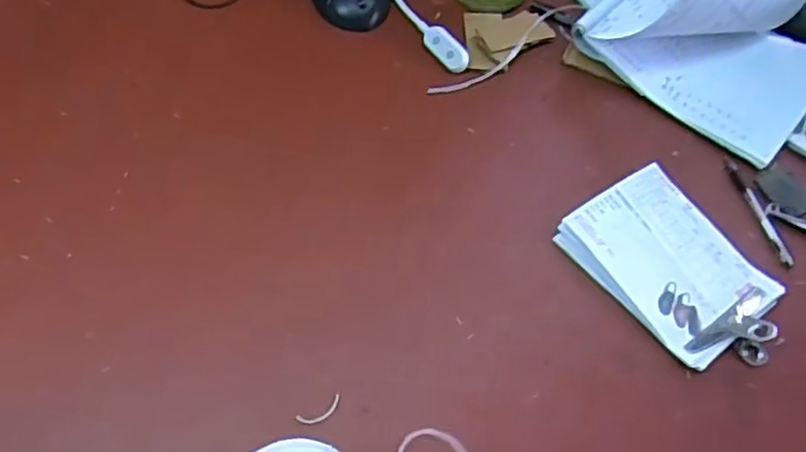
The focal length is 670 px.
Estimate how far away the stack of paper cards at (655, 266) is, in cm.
75.9
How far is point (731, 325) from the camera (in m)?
0.688
